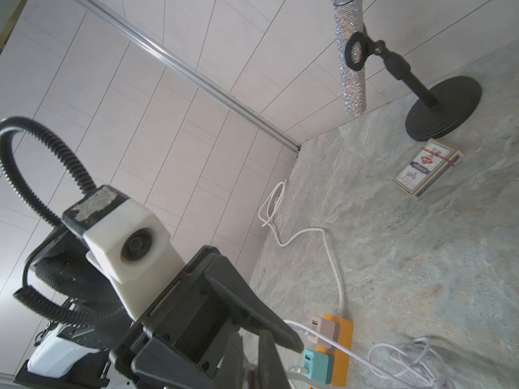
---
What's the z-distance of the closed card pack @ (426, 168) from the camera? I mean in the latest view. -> Approx. 40.9cm
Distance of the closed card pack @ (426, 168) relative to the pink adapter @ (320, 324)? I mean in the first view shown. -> Approx. 30.8cm
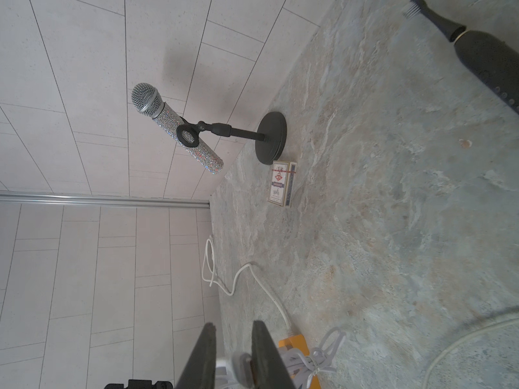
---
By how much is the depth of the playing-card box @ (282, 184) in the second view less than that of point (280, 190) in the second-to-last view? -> 45.5cm
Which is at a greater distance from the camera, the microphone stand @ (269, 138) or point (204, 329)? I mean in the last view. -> The microphone stand @ (269, 138)
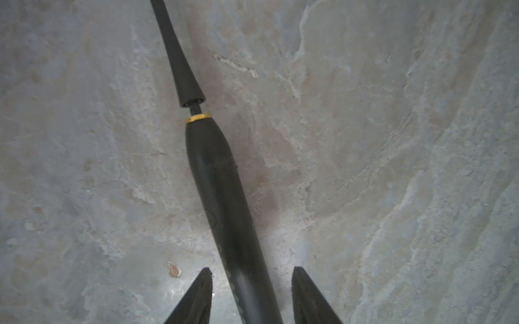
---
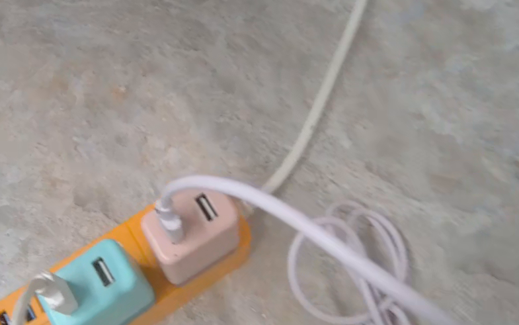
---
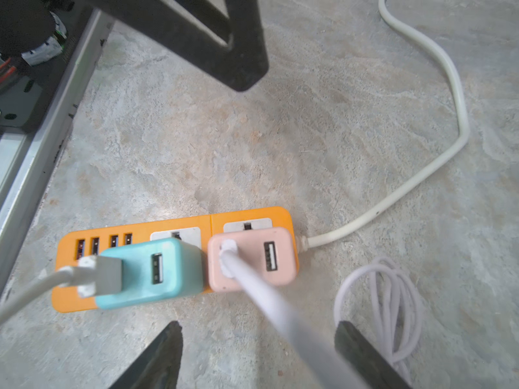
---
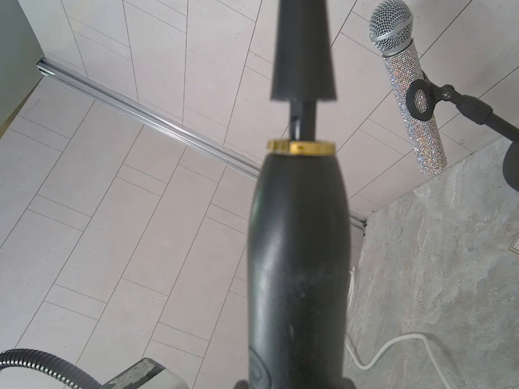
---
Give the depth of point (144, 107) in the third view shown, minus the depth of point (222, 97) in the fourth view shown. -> -21.3cm
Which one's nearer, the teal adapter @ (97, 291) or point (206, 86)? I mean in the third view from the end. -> The teal adapter @ (97, 291)
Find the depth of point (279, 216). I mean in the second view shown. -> Approx. 50.6cm
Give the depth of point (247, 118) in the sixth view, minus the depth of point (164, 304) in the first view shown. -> 60.3cm
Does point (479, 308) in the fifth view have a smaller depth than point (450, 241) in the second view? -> Yes
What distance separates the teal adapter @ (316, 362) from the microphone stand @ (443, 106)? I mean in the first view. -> Approx. 47.3cm
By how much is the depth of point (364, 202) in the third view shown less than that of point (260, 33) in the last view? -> 44.6cm
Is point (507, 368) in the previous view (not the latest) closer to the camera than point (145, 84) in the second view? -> Yes
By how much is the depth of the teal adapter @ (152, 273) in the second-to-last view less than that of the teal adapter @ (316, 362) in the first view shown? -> 27.0cm
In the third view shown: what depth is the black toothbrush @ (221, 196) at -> Approx. 9.4cm
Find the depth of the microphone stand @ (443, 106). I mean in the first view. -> Approx. 43.9cm
